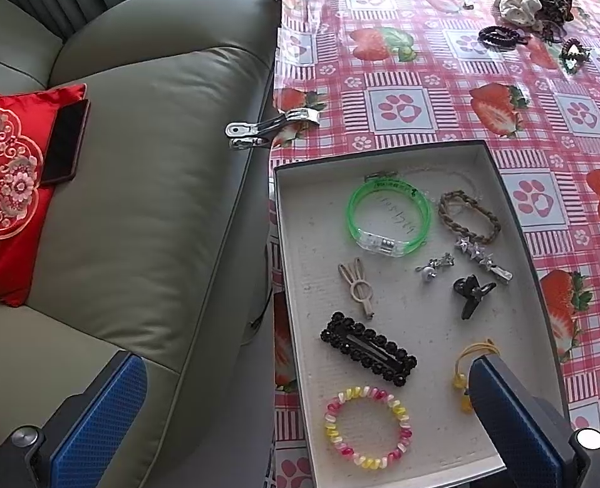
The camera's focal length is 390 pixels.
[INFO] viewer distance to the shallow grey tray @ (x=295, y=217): 357 mm
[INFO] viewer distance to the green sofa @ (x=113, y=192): 511 mm
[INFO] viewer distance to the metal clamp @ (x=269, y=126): 420 mm
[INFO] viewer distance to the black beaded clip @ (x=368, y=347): 297 mm
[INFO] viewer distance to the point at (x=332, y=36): 464 mm
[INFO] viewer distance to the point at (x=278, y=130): 414 mm
